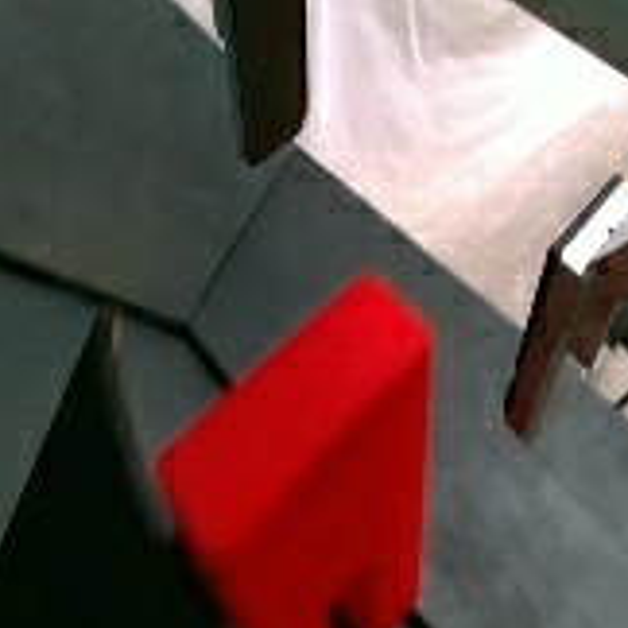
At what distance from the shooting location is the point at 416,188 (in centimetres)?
65.4

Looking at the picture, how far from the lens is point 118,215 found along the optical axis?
1.411ft

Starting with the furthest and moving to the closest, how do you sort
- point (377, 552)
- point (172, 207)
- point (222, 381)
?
point (172, 207) → point (222, 381) → point (377, 552)

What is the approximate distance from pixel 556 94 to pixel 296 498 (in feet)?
1.830

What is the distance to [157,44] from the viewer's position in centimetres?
48.4

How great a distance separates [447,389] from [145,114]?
26.9 cm

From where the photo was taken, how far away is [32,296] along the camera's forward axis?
362mm

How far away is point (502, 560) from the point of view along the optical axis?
34.6 centimetres

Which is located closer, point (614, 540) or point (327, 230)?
point (614, 540)

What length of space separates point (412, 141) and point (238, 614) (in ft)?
1.927

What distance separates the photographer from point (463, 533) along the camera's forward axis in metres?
0.357

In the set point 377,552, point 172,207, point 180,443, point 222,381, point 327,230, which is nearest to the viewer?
point 180,443

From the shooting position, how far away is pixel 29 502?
16.6 cm

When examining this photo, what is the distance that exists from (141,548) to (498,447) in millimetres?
304

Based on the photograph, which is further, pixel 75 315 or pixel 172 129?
pixel 172 129

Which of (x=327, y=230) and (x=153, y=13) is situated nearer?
(x=153, y=13)

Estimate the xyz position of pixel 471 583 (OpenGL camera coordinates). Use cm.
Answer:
(9.0, -11.6, -33.7)

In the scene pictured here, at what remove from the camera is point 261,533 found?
123 millimetres

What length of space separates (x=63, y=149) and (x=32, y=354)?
5.25 inches

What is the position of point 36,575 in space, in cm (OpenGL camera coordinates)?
(-7.3, -5.2, -16.0)

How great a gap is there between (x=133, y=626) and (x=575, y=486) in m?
0.318

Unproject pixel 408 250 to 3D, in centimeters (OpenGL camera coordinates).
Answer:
(8.2, 4.1, -52.4)

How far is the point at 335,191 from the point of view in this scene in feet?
1.873
